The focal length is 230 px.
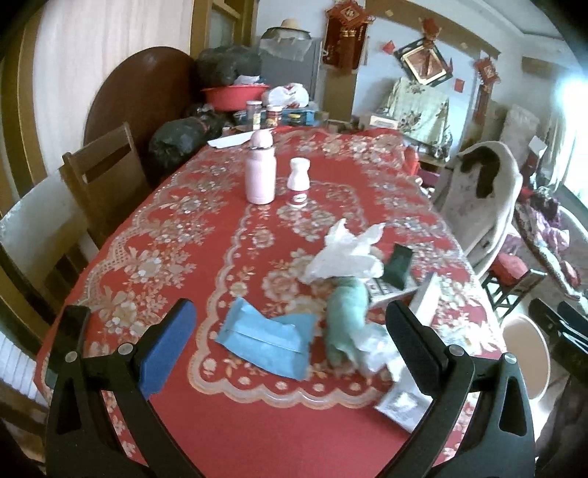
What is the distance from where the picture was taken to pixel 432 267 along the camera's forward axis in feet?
1.298

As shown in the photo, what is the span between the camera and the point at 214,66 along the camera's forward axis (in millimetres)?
1019

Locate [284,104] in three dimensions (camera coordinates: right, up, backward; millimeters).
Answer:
(-38, 831, -1212)

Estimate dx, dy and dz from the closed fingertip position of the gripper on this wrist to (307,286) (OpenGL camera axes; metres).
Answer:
(0.026, -0.036, -0.217)

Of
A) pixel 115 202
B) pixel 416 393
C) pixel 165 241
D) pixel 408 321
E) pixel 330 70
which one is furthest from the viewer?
pixel 330 70

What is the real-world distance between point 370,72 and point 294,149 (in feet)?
7.524

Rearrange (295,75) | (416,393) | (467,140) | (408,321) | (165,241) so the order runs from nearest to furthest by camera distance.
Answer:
(408,321), (416,393), (165,241), (295,75), (467,140)

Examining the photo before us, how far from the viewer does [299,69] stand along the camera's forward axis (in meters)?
1.580

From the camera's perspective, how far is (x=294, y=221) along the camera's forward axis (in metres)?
0.477

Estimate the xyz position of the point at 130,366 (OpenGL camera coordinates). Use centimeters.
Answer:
(-5.7, -4.5, -5.6)

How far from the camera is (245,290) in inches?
13.08

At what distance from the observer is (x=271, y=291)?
1.101 ft

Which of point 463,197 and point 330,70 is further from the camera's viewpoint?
point 330,70

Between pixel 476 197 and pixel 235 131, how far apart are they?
1212 mm

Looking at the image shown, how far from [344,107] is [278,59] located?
1.206 metres

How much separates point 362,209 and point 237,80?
115.4 centimetres

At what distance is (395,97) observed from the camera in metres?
2.138

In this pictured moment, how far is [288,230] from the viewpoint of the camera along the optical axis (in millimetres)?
452

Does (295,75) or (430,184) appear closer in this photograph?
(430,184)

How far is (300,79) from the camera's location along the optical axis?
165.7 centimetres

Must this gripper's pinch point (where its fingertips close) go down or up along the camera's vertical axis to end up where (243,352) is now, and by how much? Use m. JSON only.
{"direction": "down", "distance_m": 0.099}

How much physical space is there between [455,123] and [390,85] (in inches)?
44.74

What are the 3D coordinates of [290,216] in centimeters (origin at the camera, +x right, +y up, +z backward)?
(-0.2, 5.3, -49.2)

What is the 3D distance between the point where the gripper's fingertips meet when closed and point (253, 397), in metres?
0.172

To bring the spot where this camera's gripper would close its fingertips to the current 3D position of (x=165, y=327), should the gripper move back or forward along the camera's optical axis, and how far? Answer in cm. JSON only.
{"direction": "back", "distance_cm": 5.1}

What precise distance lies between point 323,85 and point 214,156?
7.457 feet

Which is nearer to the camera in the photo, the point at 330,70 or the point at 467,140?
the point at 330,70
